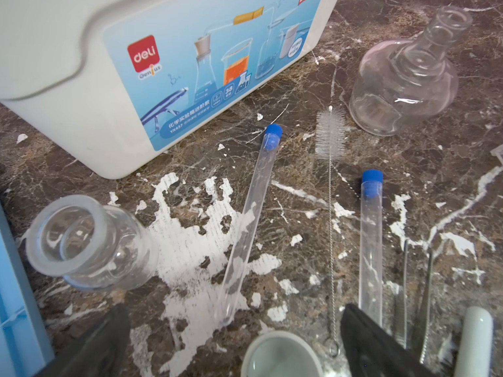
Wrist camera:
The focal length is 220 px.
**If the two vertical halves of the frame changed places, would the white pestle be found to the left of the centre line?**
yes

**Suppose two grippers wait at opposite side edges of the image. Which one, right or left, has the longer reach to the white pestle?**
left

